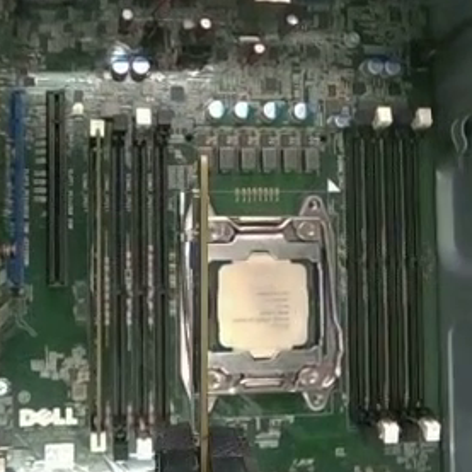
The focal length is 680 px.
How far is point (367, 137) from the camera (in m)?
0.330
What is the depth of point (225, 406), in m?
0.320
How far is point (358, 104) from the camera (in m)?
0.334
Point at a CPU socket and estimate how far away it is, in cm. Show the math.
Location: (270, 310)
Edge pixels: (257, 217), (262, 392)
Size in pixels = sqrt((262 - 257)^2 + (392 - 217)^2) = 175 px
Physical size: about 8.3 cm
Distance from the camera = focal length * physical size / size in pixels = 680 * 8.3 / 175 = 32.3 cm
